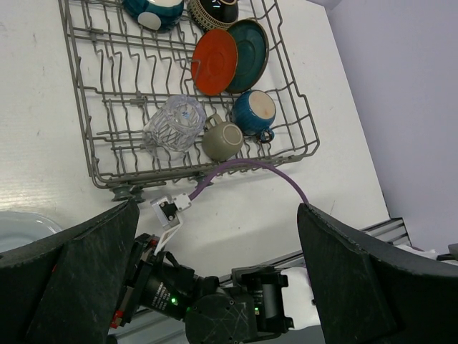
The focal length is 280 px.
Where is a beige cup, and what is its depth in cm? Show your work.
Position in the image: (223, 137)
Opposite edges: (210, 157), (230, 122)
Size in the image = √((230 − 210)² + (157 − 122)²) = 40 px
True size ≈ 7.4 cm
Distance from the camera = focal length × true size ÷ size in the image = 280 × 7.4 ÷ 40 = 51.8 cm
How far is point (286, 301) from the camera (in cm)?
32.6
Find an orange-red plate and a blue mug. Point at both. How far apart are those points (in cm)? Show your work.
Orange-red plate: pixel (215, 51), depth ≈ 51.6 cm
Blue mug: pixel (253, 110), depth ≈ 52.6 cm
Difference in the image plane ≈ 12.8 cm
Depth difference = 52.6 − 51.6 = 1.0 cm
Distance = √(difference in the image plane² + depth difference²) = √(12.8² + 1.0²) = 12.8 cm
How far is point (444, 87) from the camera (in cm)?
69.6
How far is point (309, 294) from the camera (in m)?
0.321
